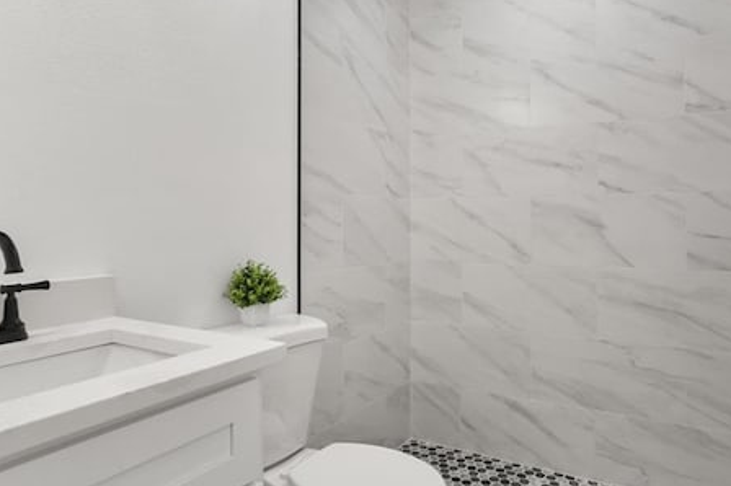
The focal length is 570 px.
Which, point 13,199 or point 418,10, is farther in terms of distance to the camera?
point 418,10

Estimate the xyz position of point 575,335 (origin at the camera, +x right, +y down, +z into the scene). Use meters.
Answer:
(0.87, 0.38, 2.33)

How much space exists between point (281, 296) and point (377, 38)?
4.34 feet

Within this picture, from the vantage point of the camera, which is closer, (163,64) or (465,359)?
(163,64)

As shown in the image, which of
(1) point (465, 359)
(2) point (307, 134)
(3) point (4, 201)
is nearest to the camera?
(3) point (4, 201)

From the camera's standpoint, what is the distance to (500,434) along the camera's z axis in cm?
252

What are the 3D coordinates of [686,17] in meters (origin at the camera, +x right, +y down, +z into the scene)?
(1.20, -0.85, 2.07)

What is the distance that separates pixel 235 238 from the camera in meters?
1.84

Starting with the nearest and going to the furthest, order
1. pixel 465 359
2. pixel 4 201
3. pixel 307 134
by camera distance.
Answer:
pixel 4 201, pixel 307 134, pixel 465 359

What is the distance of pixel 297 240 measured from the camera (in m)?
2.08

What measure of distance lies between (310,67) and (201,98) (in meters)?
0.56

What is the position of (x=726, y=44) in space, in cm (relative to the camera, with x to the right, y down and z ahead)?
(131, -72, 200)

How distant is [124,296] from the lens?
1509 millimetres

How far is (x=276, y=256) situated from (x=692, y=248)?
60.6 inches

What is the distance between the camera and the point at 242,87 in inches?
72.8

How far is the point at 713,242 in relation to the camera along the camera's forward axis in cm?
204

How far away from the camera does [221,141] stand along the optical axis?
1.78m

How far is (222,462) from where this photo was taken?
3.38ft

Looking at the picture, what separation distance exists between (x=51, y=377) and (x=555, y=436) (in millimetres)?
1942

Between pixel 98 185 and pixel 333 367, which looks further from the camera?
pixel 333 367

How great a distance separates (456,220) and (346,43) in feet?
3.01

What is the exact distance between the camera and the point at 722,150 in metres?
2.02

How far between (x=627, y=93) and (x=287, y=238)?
4.71 ft
